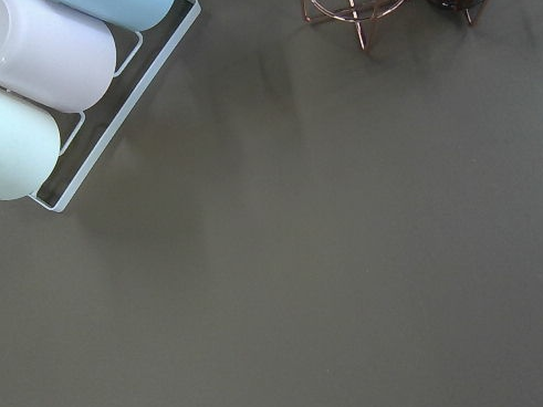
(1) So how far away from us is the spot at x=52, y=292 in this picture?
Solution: ~435 mm
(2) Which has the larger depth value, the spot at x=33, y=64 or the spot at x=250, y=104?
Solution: the spot at x=250, y=104
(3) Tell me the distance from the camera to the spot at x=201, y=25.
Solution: ~464 mm
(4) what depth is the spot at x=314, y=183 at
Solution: ~427 mm
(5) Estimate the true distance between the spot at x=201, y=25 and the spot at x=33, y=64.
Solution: ~188 mm
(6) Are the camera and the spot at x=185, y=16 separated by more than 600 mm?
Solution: no
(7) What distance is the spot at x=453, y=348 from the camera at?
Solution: ~395 mm
